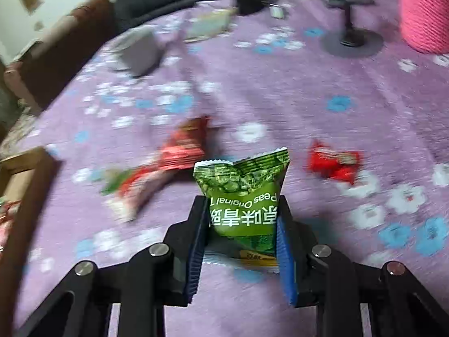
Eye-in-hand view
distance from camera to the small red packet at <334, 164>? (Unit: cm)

16cm.

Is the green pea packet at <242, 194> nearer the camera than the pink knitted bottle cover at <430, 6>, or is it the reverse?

The green pea packet.

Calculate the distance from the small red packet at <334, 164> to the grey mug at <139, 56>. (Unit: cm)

34cm.

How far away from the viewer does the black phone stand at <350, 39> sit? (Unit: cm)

27cm.

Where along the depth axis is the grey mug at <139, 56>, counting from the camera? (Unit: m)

0.36m.

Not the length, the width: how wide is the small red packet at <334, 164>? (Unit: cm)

2cm.

